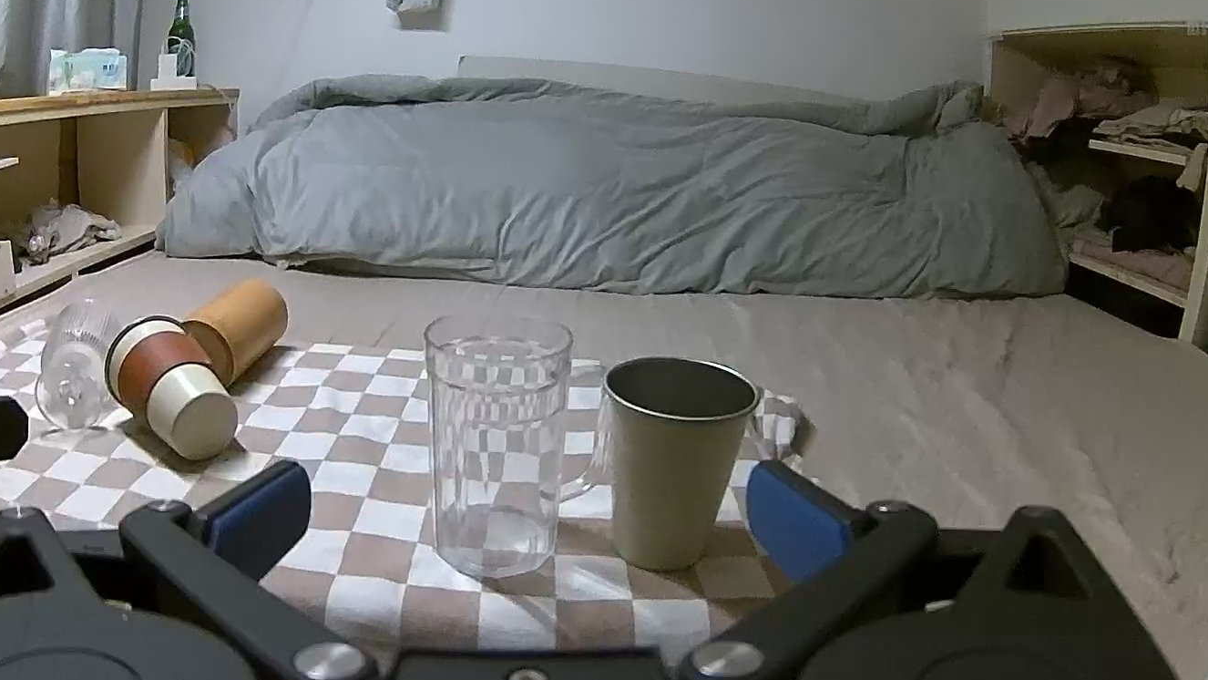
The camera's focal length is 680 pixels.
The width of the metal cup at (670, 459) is 65 millimeters.
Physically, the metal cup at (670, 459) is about 121 millimeters in length.
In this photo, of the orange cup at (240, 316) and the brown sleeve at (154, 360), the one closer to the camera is the brown sleeve.
